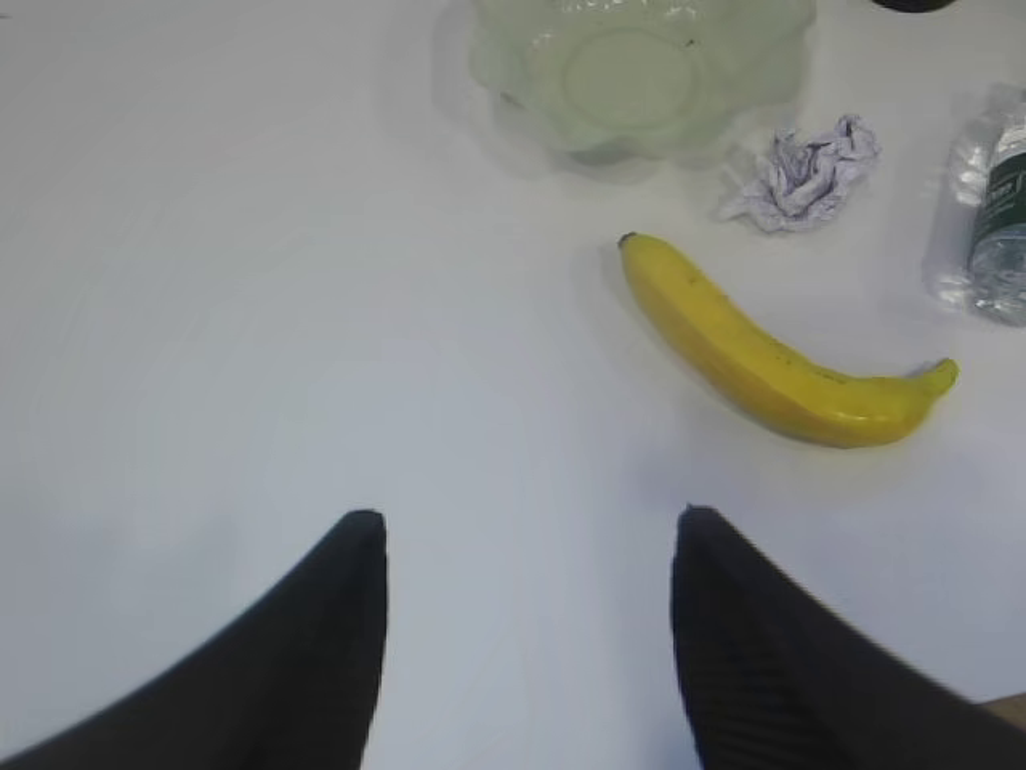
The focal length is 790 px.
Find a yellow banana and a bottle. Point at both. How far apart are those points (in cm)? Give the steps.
Yellow banana: at (810, 401), depth ≈ 40.2 cm
Bottle: at (999, 239), depth ≈ 43.2 cm
Difference across the image ≈ 14.2 cm
Depth difference = 43.2 − 40.2 = 3.0 cm
Total distance = √(difference across the image² + depth difference²) = √(14.2² + 3.0²) = 14.5 cm
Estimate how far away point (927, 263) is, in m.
0.48
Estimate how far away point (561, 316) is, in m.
0.47
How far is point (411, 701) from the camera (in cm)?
38.6
